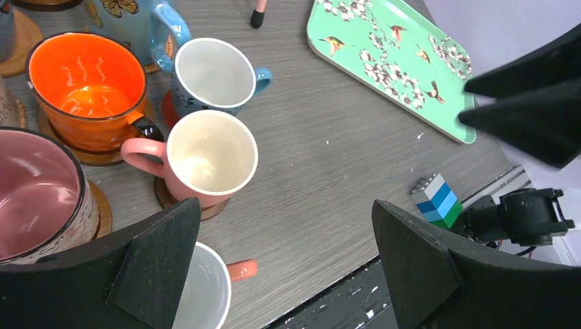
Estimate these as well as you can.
**Question:** In the approach direction, what's the distance between the fingertips and the dark coaster near (164, 197) in inches? Digits only.
**Answer:** 4

**Question:** From the fingertips, how far forward (along the gripper axis) is the all-pink mug near (208, 153) in inches? Digits only.
**Answer:** 5

**Question:** Looking at the image, is the all-pink mug near (208, 153) situated on the gripper's left or right?
**Answer:** left

**Question:** How far apart are the fingertips and the pink cup near (49, 210) in inches? Digits only.
**Answer:** 10

